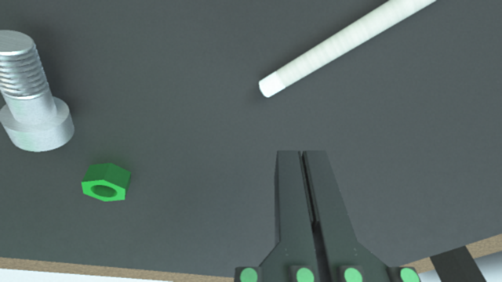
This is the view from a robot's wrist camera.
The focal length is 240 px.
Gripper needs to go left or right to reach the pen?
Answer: From what I can see, right.
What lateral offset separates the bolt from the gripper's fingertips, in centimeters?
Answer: Something like 13.3 cm left.
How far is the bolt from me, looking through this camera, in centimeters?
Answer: I'd estimate 12.4 cm.
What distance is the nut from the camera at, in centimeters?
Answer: Approximately 19.5 cm.
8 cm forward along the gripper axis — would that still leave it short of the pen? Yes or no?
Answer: no
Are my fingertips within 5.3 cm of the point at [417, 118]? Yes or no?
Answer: no
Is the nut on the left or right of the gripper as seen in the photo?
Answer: It's left for the nut.
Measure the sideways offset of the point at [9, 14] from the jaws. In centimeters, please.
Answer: 13.5 cm left, more or less.
